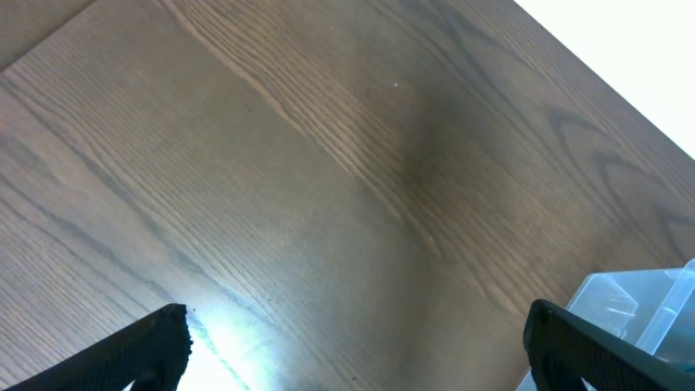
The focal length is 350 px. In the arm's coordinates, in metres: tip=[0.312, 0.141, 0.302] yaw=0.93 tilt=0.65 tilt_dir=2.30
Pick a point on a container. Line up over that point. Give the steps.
Container: at (637, 303)
Where the gripper would land: (305, 274)
Gap right in the image ≈ 0.339 m
Gap up in the image ≈ -0.024 m
Image right, in the arm's axes = (cos(yaw), sin(yaw)) = (cos(0.93), sin(0.93)) = (0.598, 0.802)
Image up, in the arm's axes = (-sin(yaw), cos(yaw)) = (-0.802, 0.598)
Move = gap right × image right + gap up × image up = 0.339 × (0.598, 0.802) + (-0.024) × (-0.802, 0.598) = (0.222, 0.258) m
New position = tip + move = (0.312, 0.141) + (0.222, 0.258) = (0.534, 0.399) m
Length of the move = √(0.222² + 0.258²) = 0.340 m
Lined up already (within 0.02 m)? 0.340 ≥ 0.02, so no
